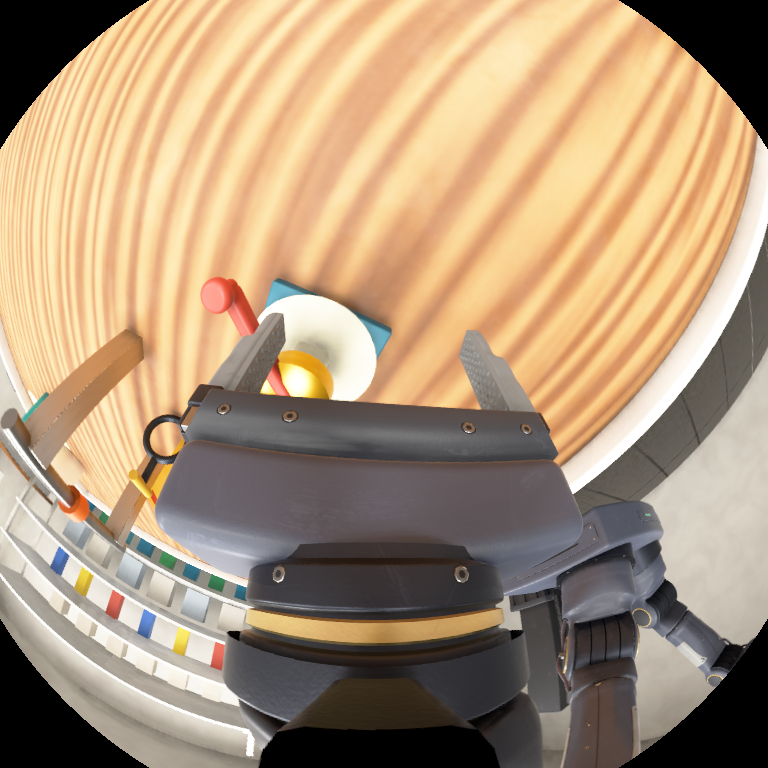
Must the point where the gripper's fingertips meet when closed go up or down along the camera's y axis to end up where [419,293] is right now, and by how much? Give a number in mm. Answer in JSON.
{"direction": "up", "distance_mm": 44}

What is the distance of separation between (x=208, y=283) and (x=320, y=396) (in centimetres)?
10.6

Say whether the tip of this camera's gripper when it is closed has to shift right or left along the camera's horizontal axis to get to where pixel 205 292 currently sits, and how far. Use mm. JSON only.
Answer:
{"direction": "left", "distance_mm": 96}

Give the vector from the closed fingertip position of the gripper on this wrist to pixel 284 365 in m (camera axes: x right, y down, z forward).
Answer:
(-0.062, 0.018, 0.014)

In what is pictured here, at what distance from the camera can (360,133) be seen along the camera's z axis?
0.451ft

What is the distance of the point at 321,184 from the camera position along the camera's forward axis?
0.162m

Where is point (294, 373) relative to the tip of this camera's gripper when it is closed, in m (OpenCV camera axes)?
(-0.055, 0.023, 0.016)

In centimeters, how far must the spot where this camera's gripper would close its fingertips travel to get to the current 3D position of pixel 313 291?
9.0

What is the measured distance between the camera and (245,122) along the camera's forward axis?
0.403 ft

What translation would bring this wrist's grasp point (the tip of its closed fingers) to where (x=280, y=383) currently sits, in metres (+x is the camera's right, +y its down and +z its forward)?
(-0.065, 0.030, 0.015)

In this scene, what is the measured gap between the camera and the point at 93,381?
0.548 ft

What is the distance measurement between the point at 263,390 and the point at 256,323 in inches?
2.00

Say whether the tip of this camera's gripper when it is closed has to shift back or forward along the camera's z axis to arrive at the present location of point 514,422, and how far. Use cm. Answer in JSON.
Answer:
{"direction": "back", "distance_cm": 8.2}

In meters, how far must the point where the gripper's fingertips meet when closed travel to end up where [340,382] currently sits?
0.102

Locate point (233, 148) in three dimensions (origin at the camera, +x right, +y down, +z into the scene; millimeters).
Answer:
(-122, -191, 136)

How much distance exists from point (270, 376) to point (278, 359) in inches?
0.53

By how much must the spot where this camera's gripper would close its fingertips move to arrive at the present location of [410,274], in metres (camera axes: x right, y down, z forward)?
(0.027, -0.057, 0.043)

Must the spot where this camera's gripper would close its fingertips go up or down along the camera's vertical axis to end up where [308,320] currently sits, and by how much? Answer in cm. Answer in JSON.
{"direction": "up", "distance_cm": 2.2}

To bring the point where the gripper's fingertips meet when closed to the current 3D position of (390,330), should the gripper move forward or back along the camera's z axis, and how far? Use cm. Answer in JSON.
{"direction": "forward", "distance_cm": 6.5}

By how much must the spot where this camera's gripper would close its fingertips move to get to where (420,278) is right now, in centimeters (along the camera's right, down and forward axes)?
(3.5, -5.4, 4.5)
